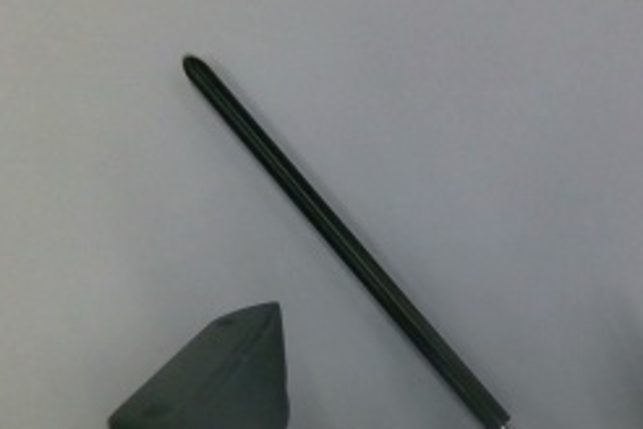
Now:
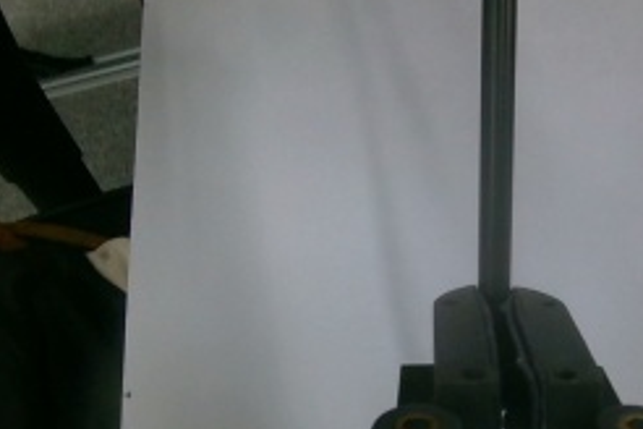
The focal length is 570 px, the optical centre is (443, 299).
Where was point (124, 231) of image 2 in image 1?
out of view
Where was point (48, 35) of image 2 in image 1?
out of view
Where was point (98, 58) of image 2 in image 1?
out of view
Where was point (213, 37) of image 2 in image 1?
out of view
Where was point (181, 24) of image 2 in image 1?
out of view
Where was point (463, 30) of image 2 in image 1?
out of view
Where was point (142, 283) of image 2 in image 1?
out of view
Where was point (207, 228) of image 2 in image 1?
out of view
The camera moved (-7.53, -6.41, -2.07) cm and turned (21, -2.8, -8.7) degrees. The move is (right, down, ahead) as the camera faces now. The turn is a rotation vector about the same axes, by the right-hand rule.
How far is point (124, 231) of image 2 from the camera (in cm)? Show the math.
Same point in image 1: out of view, so can't triangulate
Estimated depth: about 44.0 cm
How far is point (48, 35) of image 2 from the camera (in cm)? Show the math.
Same point in image 1: out of view, so can't triangulate
Estimated depth: about 133.5 cm
